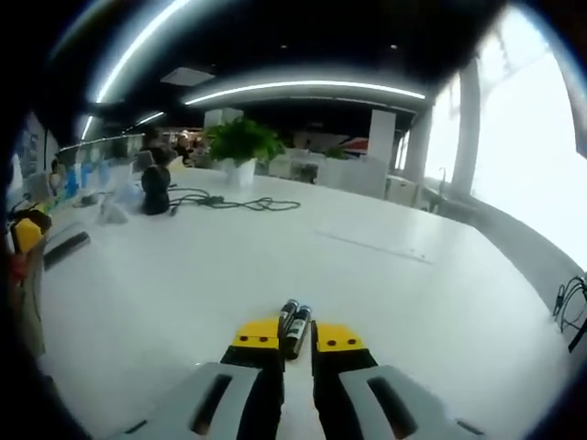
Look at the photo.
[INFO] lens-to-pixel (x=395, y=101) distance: 3.5 metres
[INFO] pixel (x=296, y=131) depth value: 5.0 metres
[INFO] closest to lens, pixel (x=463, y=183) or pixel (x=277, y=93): Pixel (x=463, y=183)
